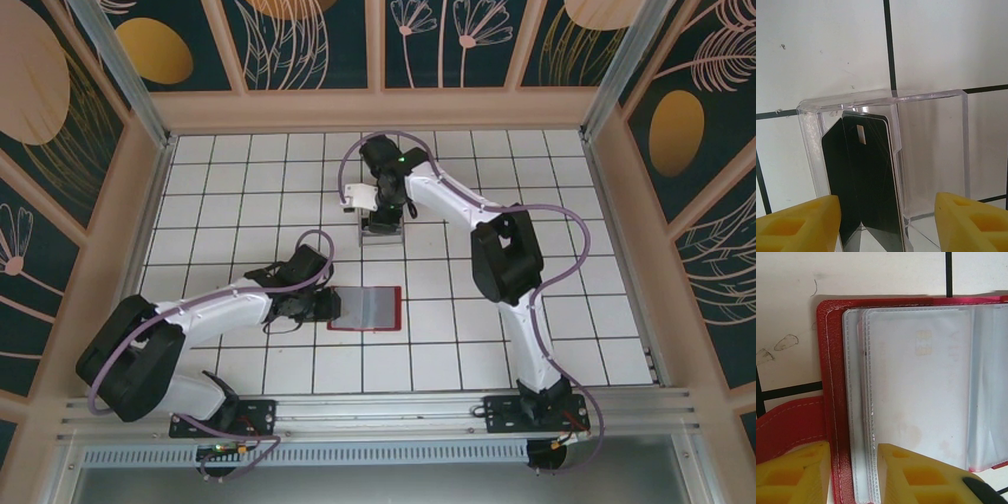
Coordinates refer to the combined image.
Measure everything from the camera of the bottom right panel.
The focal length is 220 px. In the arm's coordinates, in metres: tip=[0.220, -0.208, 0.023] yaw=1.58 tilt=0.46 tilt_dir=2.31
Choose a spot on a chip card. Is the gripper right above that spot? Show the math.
Chip card: pixel (919, 400)
Going straight down, the gripper lands at: (844, 441)
Error right in the picture ~ 0.037 m
Error up in the picture ~ 0.018 m
Picture right, in the arm's axes = (cos(yaw), sin(yaw)) = (cos(1.58), sin(1.58)) = (-0.009, 1.000)
Picture up, in the arm's axes = (-sin(yaw), cos(yaw)) = (-1.000, -0.009)
Move = error right * picture right + error up * picture up = 0.037 * (-0.009, 1.000) + 0.018 * (-1.000, -0.009) = (-0.018, 0.037) m
New position = tip + move = (0.220, -0.208) + (-0.018, 0.037) = (0.202, -0.171) m
Distance to move = sqrt((-0.018)**2 + 0.037**2) = 0.041 m
Lined up (within 0.02 m)? 0.041 >= 0.02, so no
